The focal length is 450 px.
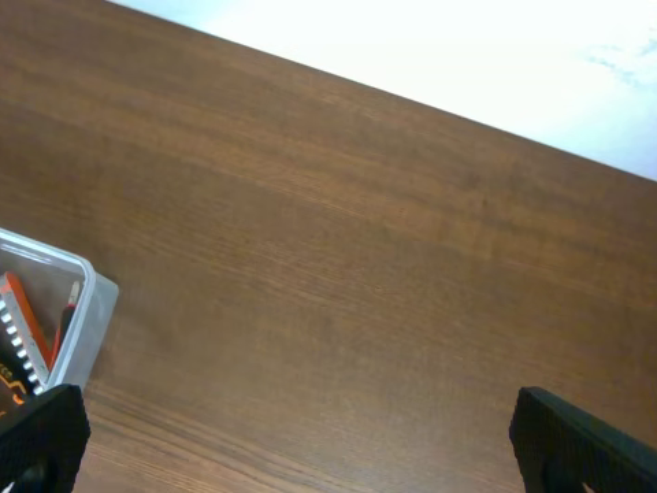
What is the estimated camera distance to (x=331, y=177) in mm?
473

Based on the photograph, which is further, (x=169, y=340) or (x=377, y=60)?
(x=377, y=60)

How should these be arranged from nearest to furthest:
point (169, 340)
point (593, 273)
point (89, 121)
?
point (169, 340) < point (89, 121) < point (593, 273)

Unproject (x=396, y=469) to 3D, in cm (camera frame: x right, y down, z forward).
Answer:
(6.3, 21.0, 42.3)

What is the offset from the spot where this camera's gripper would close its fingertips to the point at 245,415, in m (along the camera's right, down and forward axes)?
(-0.071, 0.125, 0.320)

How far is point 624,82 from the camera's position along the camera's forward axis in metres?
0.39

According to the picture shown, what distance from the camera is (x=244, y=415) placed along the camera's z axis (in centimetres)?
41.5

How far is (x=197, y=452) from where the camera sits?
1.322 feet

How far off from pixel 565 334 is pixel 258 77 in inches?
16.68

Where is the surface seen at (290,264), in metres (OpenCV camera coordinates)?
(-0.039, 0.019, 0.449)

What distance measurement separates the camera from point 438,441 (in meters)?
0.43

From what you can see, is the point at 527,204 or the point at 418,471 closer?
the point at 418,471

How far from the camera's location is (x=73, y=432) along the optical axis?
0.283ft

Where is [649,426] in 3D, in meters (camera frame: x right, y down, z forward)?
(0.317, 0.178, 0.463)

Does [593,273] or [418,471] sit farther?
[593,273]

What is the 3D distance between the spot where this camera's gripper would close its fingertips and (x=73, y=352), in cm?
29.9

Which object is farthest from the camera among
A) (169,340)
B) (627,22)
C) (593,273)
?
(593,273)

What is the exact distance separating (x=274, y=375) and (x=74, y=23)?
443 mm

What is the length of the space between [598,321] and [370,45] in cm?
36.5

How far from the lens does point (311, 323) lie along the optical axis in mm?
440

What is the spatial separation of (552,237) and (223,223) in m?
0.35

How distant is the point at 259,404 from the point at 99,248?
22.1 centimetres

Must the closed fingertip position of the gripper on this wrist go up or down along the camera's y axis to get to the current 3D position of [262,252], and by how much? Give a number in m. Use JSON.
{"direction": "up", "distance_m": 0.028}

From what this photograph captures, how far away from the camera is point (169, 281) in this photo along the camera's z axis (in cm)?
43.0

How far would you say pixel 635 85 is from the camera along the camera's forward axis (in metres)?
0.39

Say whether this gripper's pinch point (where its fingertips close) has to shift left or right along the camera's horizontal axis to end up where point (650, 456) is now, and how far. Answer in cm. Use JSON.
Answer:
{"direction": "right", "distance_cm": 5.4}

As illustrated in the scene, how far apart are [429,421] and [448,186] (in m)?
0.24
